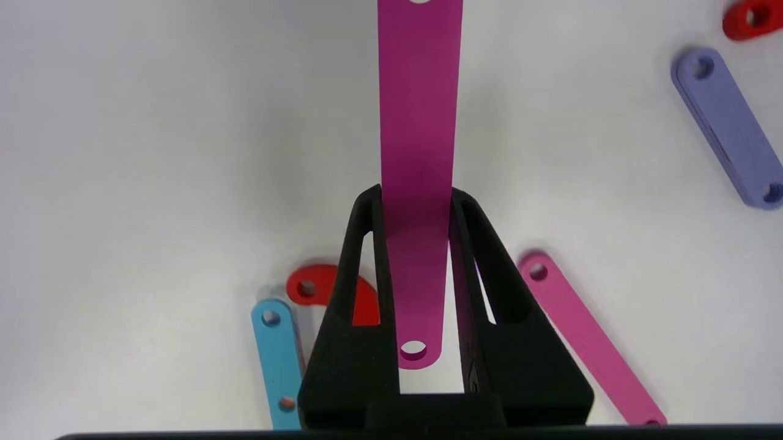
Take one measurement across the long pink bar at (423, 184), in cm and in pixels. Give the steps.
Real size ≈ 2.0 cm
Opposite edges: (382, 184), (451, 184)
Size in pixels = 451 - 382 = 69 px
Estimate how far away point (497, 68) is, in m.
0.18
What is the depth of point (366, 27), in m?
0.18
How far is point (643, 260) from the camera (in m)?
0.20
